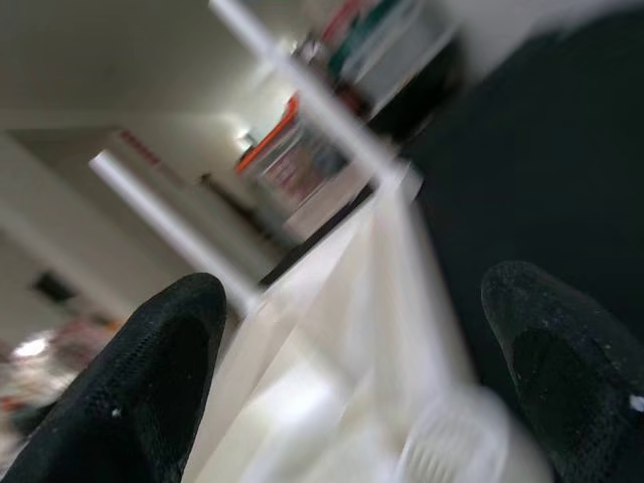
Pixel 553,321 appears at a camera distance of 0.071 m.
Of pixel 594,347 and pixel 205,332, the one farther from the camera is pixel 205,332.
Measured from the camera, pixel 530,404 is 0.079 m away.
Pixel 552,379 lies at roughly 0.072 m from the camera.
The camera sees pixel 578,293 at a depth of 0.076 m.
